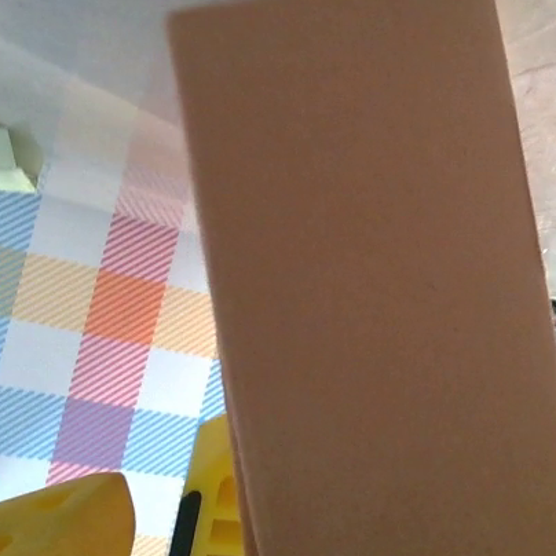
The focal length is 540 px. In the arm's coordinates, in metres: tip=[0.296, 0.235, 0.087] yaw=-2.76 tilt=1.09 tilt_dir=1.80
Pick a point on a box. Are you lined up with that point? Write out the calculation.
Box: at (370, 321)
Where the gripper would land, going straight down: (462, 75)
Gap right in the picture ≈ -0.004 m
Gap up in the picture ≈ 0.027 m, after correcting for the viewing angle (in raw pixels, the point is below the landing spot)
Picture right, in the arm's axes = (cos(yaw), sin(yaw)) = (cos(-2.76), sin(-2.76)) = (-0.928, -0.372)
Picture up, in the arm's axes = (-sin(yaw), cos(yaw)) = (0.372, -0.928)
Move = gap right × picture right + gap up × picture up = -0.004 × (-0.928, -0.372) + 0.027 × (0.372, -0.928) = (0.014, -0.024) m
New position = tip + move = (0.296, 0.235) + (0.014, -0.024) = (0.310, 0.211) m
Distance to move = √(0.014² + (-0.024)²) = 0.028 m
Lined up (within 0.02 m)? 0.028 ≥ 0.02, so no
